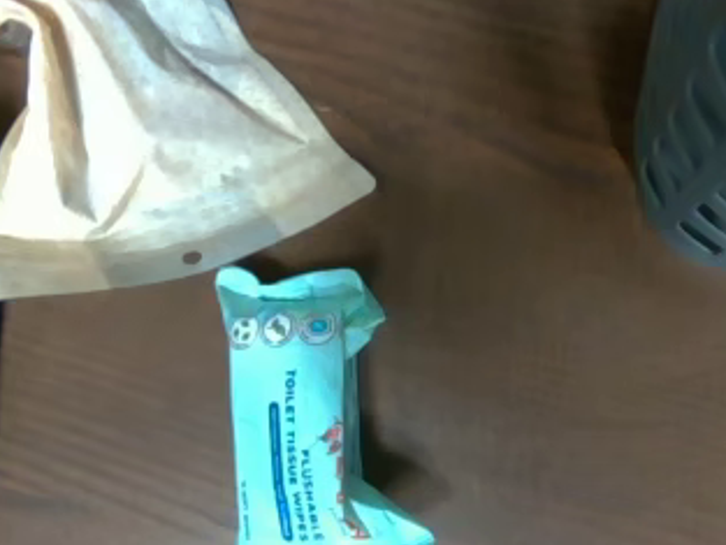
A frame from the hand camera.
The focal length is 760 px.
**What's the depth to pixel column 402, row 193?
[A] 632 mm
[B] 331 mm**
B

**Distance of pixel column 418, row 121 from the lens?
[A] 1197 mm
[B] 636 mm
[C] 179 mm
[D] 338 mm**
D

**Estimate the true distance between pixel column 418, row 121 and pixel column 585, row 149.
[A] 74 mm
[B] 36 mm
[C] 152 mm**
A

**Judging from the image, how far is pixel column 402, row 193 from pixel column 430, row 240 (mm)?**
24 mm

**Straight-line distance, pixel column 455, row 349 to pixel column 439, row 425?
[A] 8 mm
[B] 4 mm
[C] 33 mm
[D] 16 mm**
C

**Pixel column 430, row 240 is less than 200 mm from camera, true?
[A] No
[B] Yes**
A

